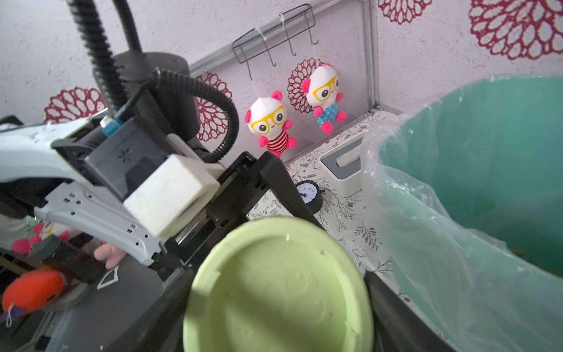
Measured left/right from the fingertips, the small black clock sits 7.8 centimeters right.
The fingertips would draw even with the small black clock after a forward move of 39.2 centimeters.
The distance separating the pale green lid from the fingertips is 1.6 centimeters.
